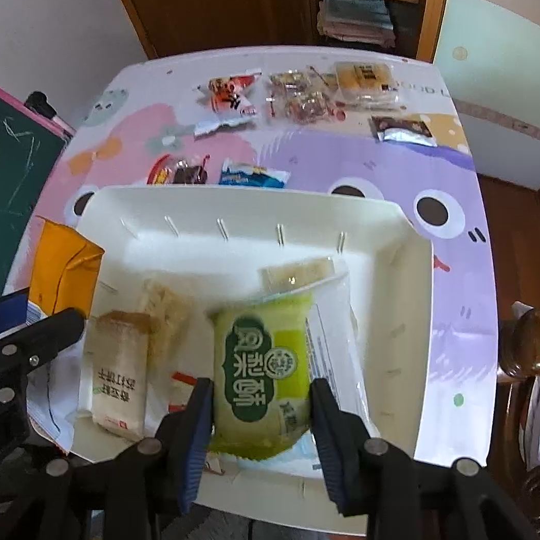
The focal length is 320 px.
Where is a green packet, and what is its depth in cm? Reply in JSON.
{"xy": [261, 351], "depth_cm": 11.6}
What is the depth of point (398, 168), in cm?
33.0
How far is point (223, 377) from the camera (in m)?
0.11
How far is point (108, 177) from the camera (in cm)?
39.4
